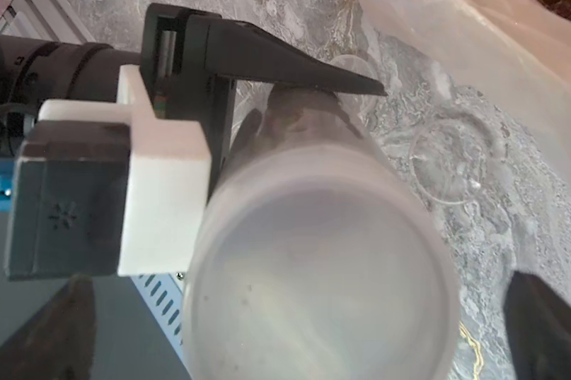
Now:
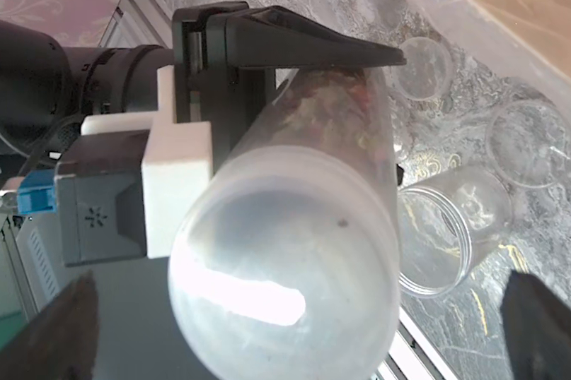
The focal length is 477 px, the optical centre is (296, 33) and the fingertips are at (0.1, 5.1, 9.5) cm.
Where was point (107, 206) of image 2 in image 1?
[78, 204]
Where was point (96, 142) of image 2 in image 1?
[64, 129]
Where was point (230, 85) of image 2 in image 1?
[205, 91]
